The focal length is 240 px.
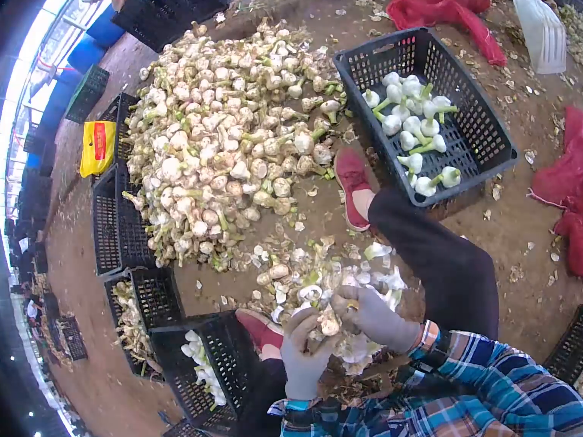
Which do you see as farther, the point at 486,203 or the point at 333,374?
the point at 333,374

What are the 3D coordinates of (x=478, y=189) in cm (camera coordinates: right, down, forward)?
(56.6, -9.7, 54.6)

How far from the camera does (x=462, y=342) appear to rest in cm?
24.8

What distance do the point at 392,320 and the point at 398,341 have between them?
41 millimetres

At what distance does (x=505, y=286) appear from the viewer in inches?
18.86

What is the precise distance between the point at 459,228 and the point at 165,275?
1.119 m

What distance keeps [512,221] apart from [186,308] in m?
1.260

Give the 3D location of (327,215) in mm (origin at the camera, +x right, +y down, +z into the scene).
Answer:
(107, -9, 704)

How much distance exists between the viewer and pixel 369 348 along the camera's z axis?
52.8 centimetres

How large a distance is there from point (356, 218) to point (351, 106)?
1.233 feet

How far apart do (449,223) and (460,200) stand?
0.083 meters

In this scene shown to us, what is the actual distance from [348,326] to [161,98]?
0.838 metres

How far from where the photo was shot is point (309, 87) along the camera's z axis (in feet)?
2.444

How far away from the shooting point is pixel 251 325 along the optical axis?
2.131ft

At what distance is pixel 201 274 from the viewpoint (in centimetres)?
86.3

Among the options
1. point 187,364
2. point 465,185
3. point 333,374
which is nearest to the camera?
point 465,185

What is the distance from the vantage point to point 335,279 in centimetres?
65.1

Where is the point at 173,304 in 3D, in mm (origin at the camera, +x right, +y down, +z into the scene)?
(-510, 354, 855)

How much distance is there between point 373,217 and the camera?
0.531 m

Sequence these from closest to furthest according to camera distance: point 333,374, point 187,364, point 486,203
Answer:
point 486,203 < point 333,374 < point 187,364

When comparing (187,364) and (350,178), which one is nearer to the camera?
(350,178)

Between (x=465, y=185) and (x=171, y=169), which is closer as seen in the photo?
(x=465, y=185)

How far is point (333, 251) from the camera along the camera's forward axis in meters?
0.686
